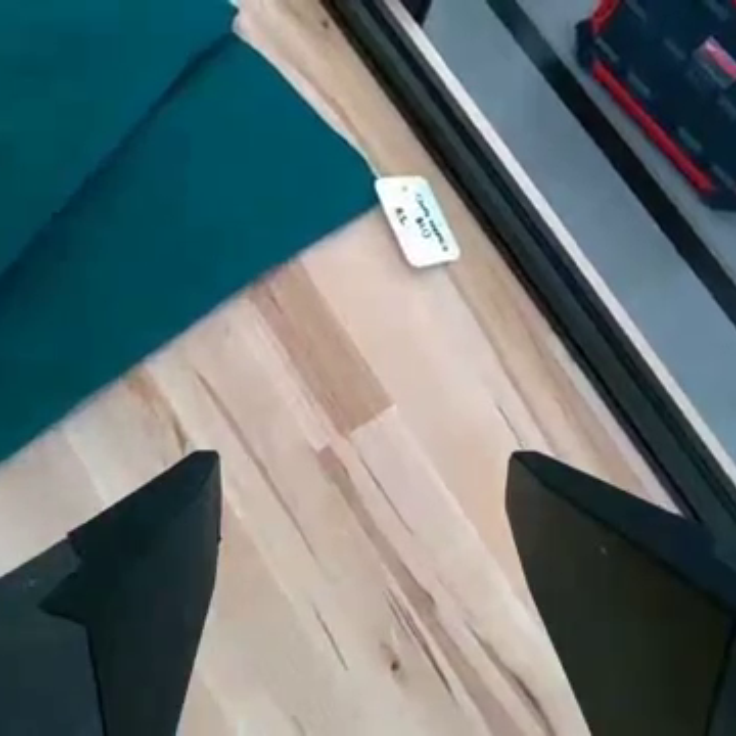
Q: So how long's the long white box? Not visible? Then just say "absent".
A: absent
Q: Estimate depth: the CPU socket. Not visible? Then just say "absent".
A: absent
Q: Point to the small white tag. Not visible? Then just say "absent".
A: 418,221
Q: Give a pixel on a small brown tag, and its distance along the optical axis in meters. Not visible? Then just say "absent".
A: absent
